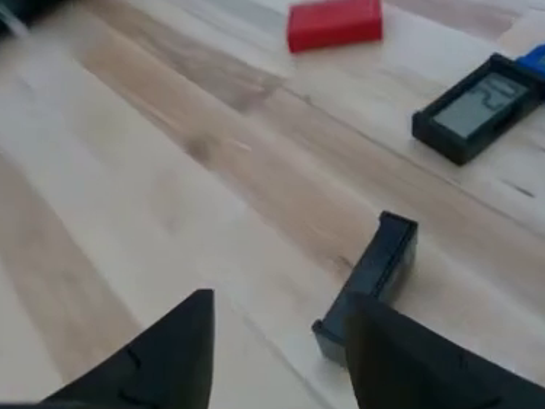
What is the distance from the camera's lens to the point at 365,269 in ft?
0.64

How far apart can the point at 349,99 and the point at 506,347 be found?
16.6cm

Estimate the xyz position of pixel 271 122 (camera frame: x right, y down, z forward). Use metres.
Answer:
(-0.002, -0.051, 0.301)

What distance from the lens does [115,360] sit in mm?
68

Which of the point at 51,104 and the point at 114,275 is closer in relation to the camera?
the point at 114,275

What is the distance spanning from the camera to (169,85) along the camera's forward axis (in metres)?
0.35

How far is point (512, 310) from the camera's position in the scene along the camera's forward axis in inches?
8.11

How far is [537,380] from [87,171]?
0.28 m

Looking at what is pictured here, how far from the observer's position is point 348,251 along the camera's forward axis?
23.8cm

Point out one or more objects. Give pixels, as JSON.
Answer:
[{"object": "short dark stick", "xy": [365, 288]}]

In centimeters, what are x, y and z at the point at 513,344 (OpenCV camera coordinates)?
(9.9, 5.8, 19.8)

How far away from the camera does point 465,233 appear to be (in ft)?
0.76

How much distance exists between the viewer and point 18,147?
34.8cm

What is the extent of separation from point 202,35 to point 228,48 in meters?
0.03

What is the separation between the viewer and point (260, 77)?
32.8 centimetres

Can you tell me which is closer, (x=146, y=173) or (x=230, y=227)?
(x=230, y=227)

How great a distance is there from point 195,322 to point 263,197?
188 millimetres

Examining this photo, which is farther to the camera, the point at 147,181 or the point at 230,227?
the point at 147,181
